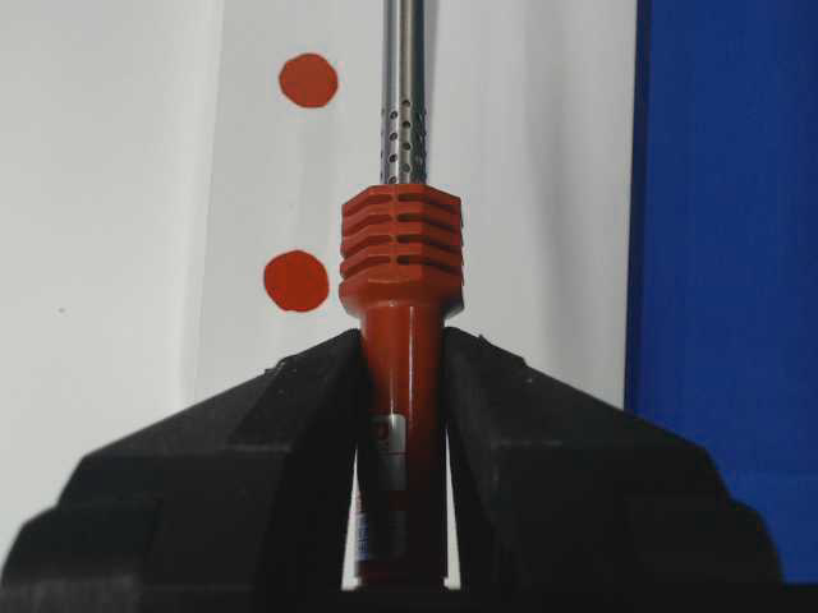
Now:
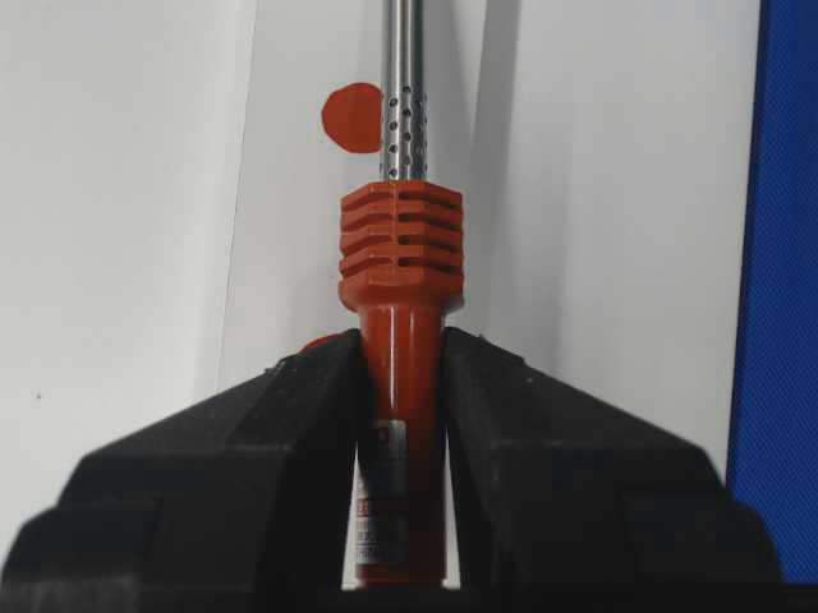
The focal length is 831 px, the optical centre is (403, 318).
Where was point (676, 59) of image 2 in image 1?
[573, 34]
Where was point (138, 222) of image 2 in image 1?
[138, 176]
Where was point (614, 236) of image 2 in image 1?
[526, 179]
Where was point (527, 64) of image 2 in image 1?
[449, 42]
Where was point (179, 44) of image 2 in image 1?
[167, 33]
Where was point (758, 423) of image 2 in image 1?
[655, 331]
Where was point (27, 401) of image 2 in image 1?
[51, 321]
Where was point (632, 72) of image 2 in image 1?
[536, 46]
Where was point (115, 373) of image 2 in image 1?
[122, 297]
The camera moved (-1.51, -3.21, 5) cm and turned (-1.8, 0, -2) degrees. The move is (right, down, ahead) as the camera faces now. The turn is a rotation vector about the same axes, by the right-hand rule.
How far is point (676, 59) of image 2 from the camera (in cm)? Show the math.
Match in image 1: (573, 34)
Lens distortion: small
Corrected for the turn = (573, 34) rotated by (1.8, 0, 2) degrees = (585, 11)
Disparity in x = 585 − 676 = -91 px
Pixels from centre = 585 − 403 = 182 px
Depth = (focal length × move right − pixels from centre × move ahead) / disparity = (831 × (-1.51) − 182 × 5) / (-91) = (-1254.81 − 910) / (-91) = -2164.81 / (-91) = 23.8 cm
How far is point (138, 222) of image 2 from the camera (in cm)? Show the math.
Match in image 1: (138, 176)
Lens distortion: small
Corrected for the turn = (138, 176) rotated by (1.8, 0, 2) degrees = (142, 140)
Disparity in y = 140 − 222 = -82 px
Pixels from centre = 140 − 318 = -178 px
Depth = (focal length × move down − pixels from centre × move ahead) / disparity = (831 × (-3.21) − (-178) × 5) / (-82) = (-2667.51 − (-890)) / (-82) = -1777.51 / (-82) = 21.7 cm
